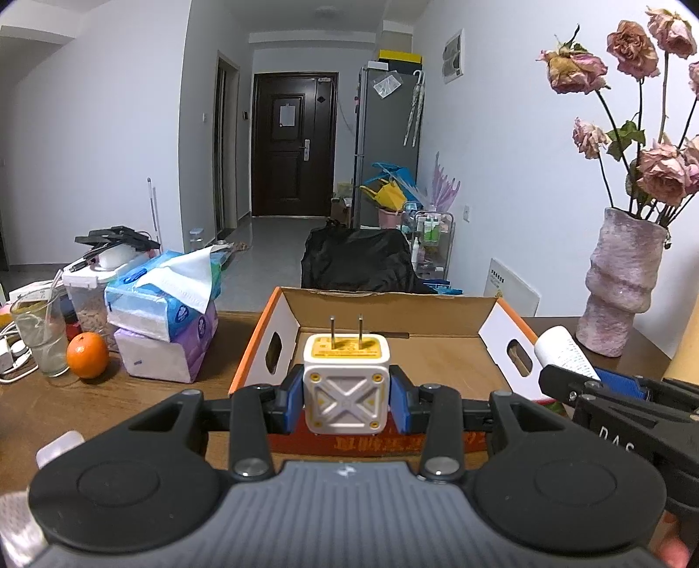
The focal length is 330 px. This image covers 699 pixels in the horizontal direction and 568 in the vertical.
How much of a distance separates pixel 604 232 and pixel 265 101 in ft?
14.92

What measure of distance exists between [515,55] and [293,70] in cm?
363.3

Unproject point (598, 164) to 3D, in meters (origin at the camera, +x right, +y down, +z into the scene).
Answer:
(0.726, -0.368, 0.685)

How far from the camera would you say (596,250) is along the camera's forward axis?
1.413 feet

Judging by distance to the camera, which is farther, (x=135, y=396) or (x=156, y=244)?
(x=156, y=244)

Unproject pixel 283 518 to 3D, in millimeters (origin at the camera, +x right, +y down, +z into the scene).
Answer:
(-11, 38, 45)

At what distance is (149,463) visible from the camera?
2.06 inches

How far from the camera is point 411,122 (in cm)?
258.8

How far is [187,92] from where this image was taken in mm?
2066

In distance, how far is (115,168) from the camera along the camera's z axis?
2.10m

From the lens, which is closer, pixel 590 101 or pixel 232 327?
pixel 232 327

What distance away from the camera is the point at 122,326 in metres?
0.32

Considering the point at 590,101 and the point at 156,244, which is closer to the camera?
the point at 156,244

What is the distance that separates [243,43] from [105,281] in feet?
14.24

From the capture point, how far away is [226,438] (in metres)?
0.28

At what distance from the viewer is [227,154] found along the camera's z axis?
3446 mm

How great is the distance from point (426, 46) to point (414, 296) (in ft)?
9.54

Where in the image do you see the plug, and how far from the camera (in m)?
[346,385], 0.135 m
